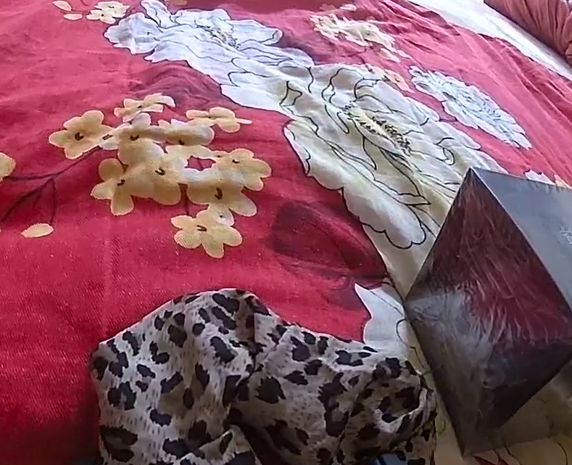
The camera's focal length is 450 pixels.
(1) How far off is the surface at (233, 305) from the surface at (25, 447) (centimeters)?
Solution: 6.7
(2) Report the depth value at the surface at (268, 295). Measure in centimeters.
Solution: 14.5
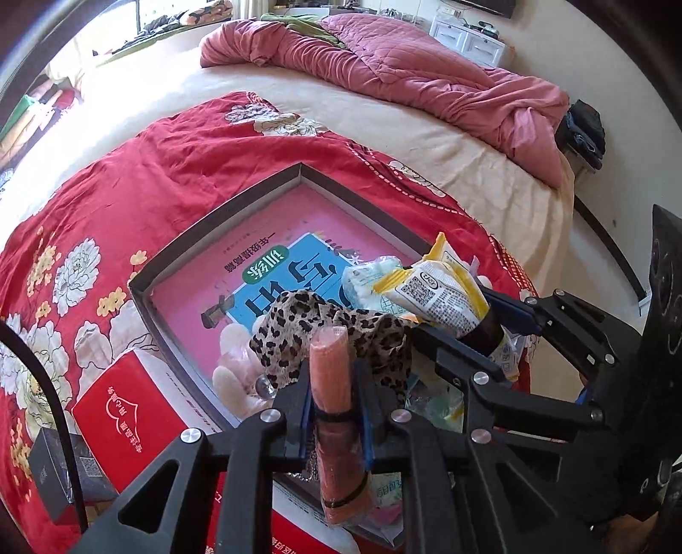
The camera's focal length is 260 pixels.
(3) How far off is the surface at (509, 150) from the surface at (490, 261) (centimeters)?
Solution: 38.9
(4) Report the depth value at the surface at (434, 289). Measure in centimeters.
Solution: 13.4
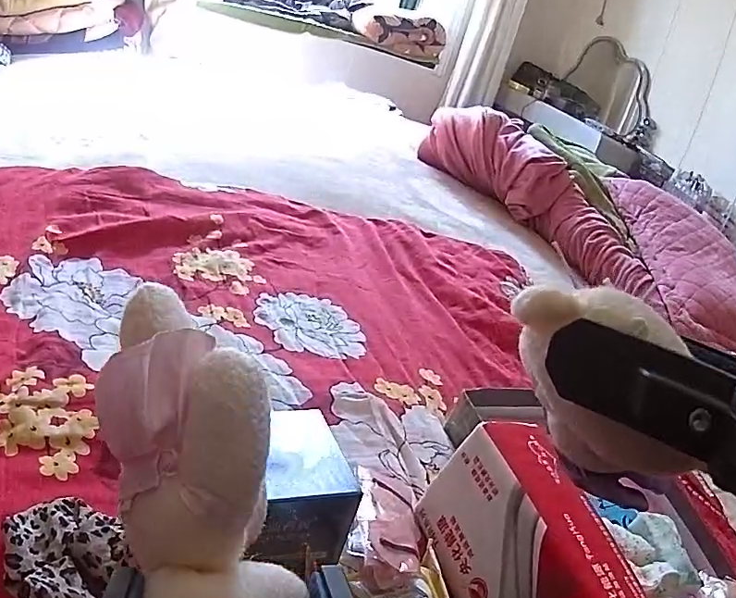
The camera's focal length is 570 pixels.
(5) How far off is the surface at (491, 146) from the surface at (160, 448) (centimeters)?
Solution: 125.5
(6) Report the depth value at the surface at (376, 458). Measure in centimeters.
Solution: 39.5
